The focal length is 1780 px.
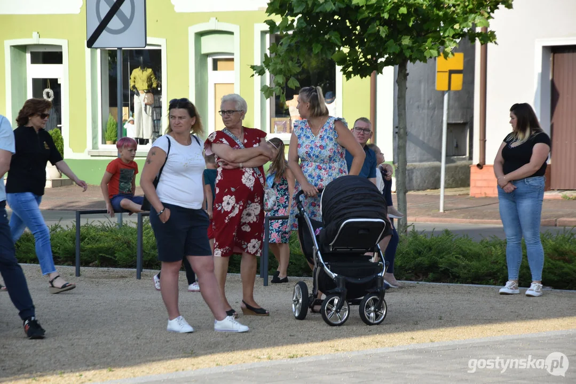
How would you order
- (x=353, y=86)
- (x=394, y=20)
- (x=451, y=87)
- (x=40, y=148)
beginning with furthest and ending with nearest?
(x=353, y=86), (x=451, y=87), (x=394, y=20), (x=40, y=148)

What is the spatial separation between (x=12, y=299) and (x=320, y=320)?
2.83m

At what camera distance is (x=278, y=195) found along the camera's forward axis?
19.6m

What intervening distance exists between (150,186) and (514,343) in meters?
2.86

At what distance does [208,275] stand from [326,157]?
1995mm

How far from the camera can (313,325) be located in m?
14.1

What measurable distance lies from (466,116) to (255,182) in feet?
115

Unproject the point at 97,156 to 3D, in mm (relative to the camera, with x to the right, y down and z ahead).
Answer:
(-5280, -998, 49281)

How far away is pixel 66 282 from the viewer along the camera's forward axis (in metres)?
17.7

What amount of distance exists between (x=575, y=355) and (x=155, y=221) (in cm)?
340

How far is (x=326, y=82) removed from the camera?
152 ft

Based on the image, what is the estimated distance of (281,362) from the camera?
1125cm

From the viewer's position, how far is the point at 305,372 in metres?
10.8

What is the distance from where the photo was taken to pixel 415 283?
61.6 ft

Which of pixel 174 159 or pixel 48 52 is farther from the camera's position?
pixel 48 52

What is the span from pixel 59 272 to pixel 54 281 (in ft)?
10.8

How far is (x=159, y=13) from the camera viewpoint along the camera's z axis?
158ft

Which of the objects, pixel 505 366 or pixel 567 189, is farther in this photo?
pixel 567 189

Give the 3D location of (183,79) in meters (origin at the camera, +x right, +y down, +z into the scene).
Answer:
(-2.84, -3.05, 48.31)

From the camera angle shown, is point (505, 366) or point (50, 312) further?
point (50, 312)

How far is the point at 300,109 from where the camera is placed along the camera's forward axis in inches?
589

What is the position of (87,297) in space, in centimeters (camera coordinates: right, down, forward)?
(-189, 100, 1678)

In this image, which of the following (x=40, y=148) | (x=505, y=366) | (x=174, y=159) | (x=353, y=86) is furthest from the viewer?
(x=353, y=86)
